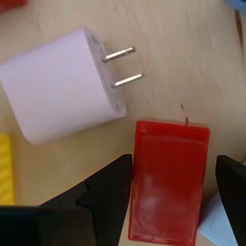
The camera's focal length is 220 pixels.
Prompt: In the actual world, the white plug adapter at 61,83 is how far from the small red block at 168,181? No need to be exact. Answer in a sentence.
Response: My estimate is 7 cm.

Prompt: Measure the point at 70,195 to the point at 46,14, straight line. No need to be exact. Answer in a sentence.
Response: It's about 10 cm.

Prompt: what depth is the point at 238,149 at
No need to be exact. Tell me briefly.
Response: Estimated at 11 cm.

